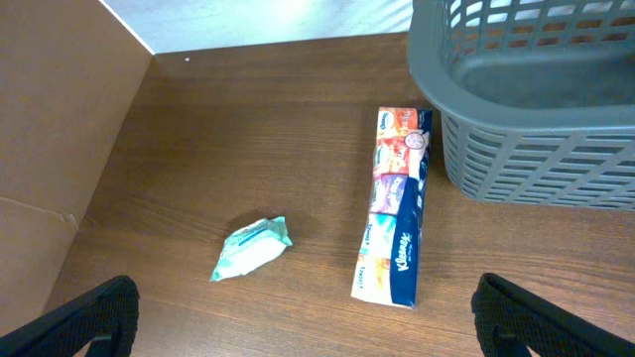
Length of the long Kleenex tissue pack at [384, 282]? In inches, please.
10.3 in or so.

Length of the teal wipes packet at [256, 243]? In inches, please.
4.3 in or so.

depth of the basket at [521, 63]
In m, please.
The depth is 0.463 m.

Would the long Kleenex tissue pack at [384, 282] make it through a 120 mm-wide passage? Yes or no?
Yes

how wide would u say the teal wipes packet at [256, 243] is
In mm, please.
About 62 mm, judging by the image.

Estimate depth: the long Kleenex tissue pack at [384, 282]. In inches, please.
Around 14.9 in.

